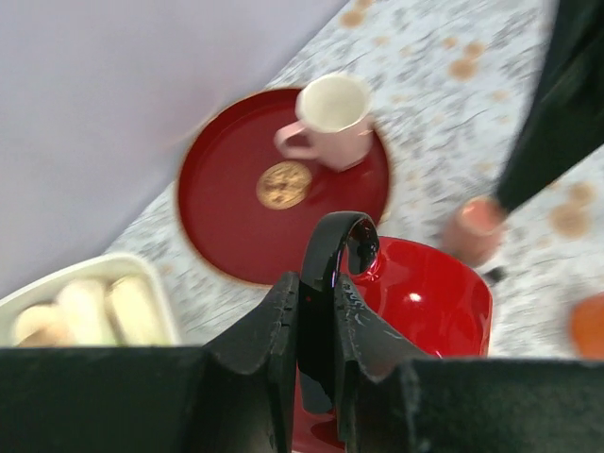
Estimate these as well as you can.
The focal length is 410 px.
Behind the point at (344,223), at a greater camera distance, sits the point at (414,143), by forty-two centimetres.
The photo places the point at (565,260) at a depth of forty-seven centimetres.
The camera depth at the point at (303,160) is fifty-eight centimetres.
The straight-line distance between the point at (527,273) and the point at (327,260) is forty-three centimetres.
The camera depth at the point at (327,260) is thirteen centimetres.
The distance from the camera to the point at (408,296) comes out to fifteen centimetres.
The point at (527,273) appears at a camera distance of forty-seven centimetres.
